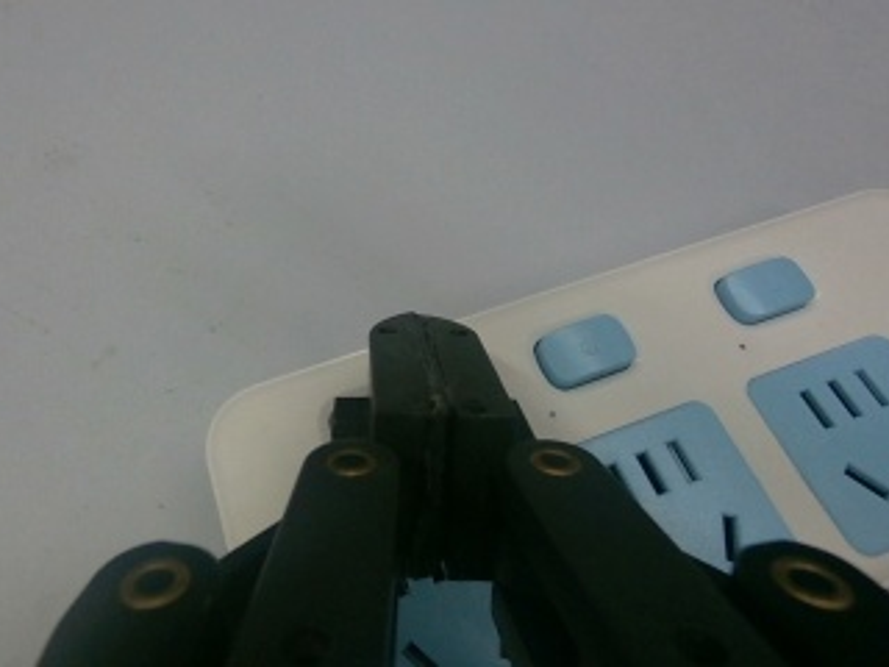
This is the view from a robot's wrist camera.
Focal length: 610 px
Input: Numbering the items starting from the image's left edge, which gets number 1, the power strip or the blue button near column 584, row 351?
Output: the blue button
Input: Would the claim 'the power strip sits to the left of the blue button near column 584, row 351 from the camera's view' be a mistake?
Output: yes
